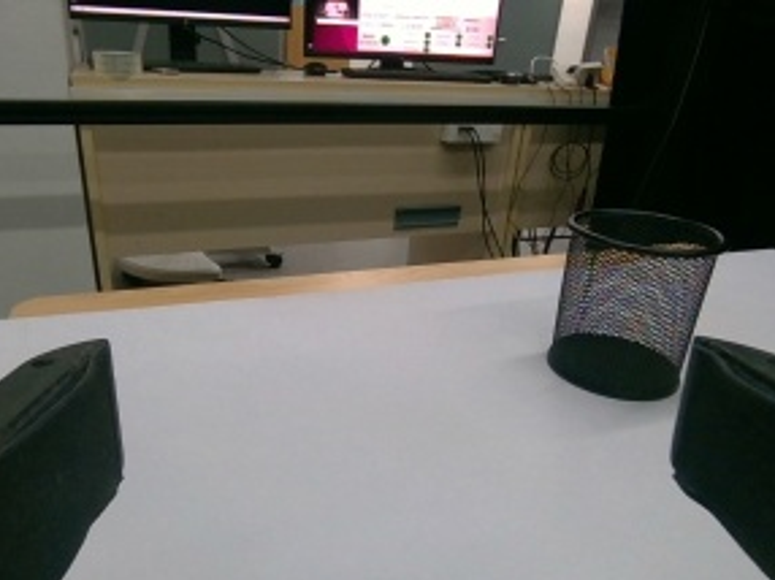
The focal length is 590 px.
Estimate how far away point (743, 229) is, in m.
1.471
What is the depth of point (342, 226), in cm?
163.8
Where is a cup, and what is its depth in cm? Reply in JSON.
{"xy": [643, 253], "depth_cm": 32.3}
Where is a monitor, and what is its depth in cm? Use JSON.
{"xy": [396, 33], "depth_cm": 176.1}
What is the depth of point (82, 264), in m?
1.405
